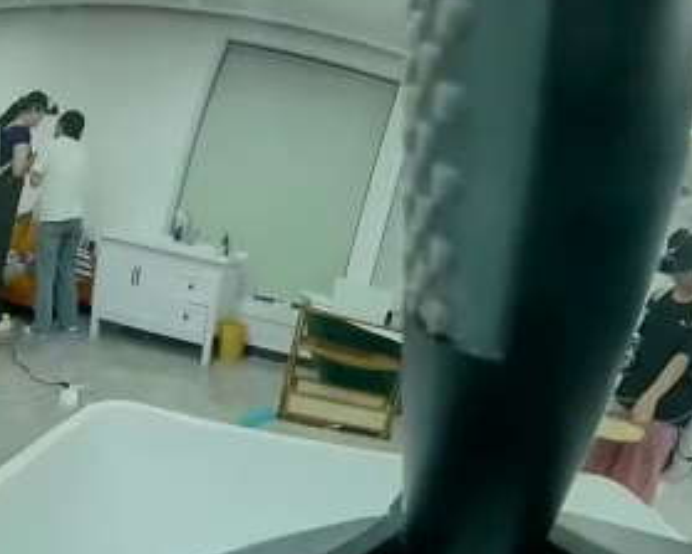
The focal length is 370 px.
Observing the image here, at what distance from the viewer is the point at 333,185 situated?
10.510 feet

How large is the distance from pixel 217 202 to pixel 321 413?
1.997 meters

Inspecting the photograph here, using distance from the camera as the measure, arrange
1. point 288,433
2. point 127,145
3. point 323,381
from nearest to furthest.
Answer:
point 288,433 → point 323,381 → point 127,145

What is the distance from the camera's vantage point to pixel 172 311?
8.638ft

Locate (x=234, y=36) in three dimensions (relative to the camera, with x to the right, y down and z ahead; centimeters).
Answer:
(-100.4, -201.1, 305.0)

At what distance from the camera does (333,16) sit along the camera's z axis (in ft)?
9.180

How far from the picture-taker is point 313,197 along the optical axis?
3203mm

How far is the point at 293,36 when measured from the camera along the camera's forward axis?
3.074 meters

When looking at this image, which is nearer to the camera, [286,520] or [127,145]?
[286,520]

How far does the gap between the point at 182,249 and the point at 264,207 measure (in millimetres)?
820

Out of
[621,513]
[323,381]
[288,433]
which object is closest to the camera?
[621,513]

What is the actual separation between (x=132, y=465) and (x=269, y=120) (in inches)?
114.73

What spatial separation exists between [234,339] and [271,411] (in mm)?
892

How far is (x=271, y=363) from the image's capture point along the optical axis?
3.001m

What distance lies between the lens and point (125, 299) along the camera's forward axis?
2.622 metres

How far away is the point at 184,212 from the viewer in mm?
2966

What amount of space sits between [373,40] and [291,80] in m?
0.751

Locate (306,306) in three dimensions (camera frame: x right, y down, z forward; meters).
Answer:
(-0.225, 0.164, 2.158)

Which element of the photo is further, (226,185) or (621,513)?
(226,185)

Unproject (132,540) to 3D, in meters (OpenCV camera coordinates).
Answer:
(-0.549, 0.589, 0.754)

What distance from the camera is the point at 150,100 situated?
10.007 feet

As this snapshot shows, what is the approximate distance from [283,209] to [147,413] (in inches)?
98.64

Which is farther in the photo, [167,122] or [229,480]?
[167,122]
